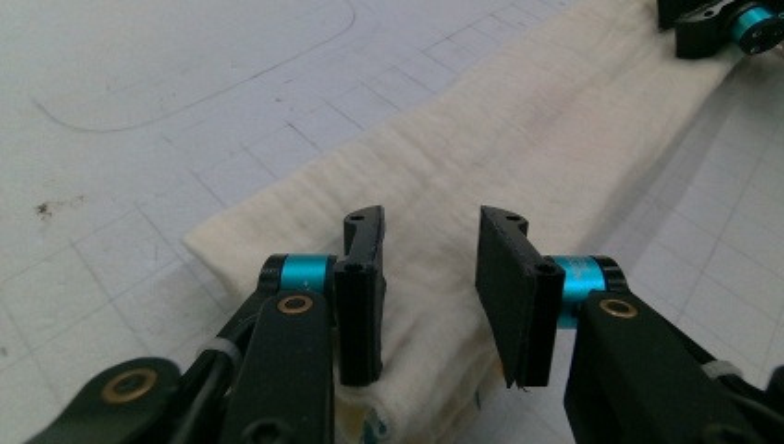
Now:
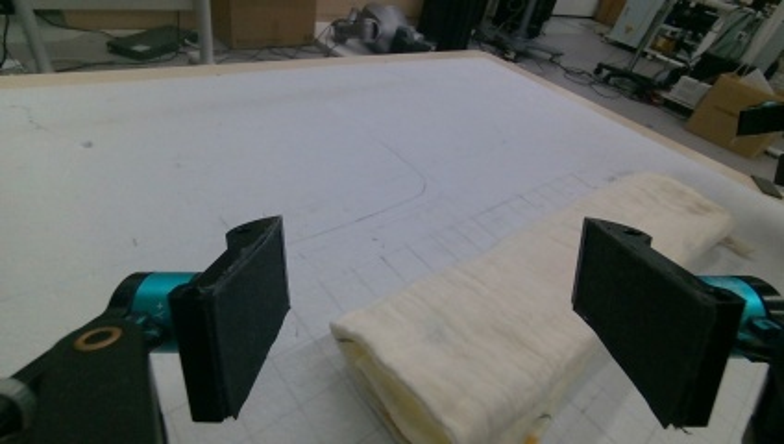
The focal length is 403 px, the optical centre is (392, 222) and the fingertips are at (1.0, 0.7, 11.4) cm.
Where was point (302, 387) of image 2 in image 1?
[162, 334]
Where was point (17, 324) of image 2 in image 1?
out of view
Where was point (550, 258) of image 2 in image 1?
[537, 96]
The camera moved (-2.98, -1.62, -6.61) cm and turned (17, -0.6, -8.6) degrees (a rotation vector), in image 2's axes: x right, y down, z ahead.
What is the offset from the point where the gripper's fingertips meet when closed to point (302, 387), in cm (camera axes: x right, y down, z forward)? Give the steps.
In image 1: (162, 334)
Lens distortion: small
Without the rotation = (162, 334) rotated by (-17, 0.6, 8.6) degrees = (114, 435)
Parallax in x = 114 - 302 = -188 px
Pixels from centre = 114 - 392 = -278 px
Depth = (focal length * move right - pixels from centre * move ahead) / parallax = (403 * (-2.98) - (-278) * (-6.61)) / (-188) = (-1200.94 - 1837.58) / (-188) = -3038.52 / (-188) = 16.2 cm
Right of the camera = (x - centre x) * depth / focal length = (302 - 392) * 16.2 / 403 = -3.6 cm
Down from the camera = (y - centre y) * depth / focal length = (387 - 222) * 16.2 / 403 = 6.6 cm
From the fingertips = (right, down, depth) - fingertips = (-3.6, 6.6, 16.2) - (1.0, 0.7, 11.4) = (-4.6, 5.9, 4.8) cm
If I closed now, would that point be between the fingertips? no
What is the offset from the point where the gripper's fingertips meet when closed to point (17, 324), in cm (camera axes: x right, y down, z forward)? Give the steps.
In image 1: out of view, so can't triangulate
Depth by eye ~ 15.7 cm
Right of the camera ~ -14.8 cm
Down from the camera ~ 4.0 cm
From the fingertips = (right, down, depth) - fingertips = (-14.8, 4.0, 15.7) - (1.0, 0.7, 11.4) = (-15.8, 3.3, 4.3) cm
If I closed now, would that point be between the fingertips? no
